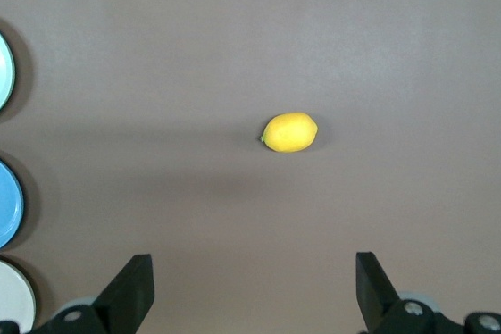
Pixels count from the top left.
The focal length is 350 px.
(1) Could you work out the full three-part move from my fingertips to the lemon in inches?
Solution: 1.3 in right, 0.6 in up and 14.6 in forward
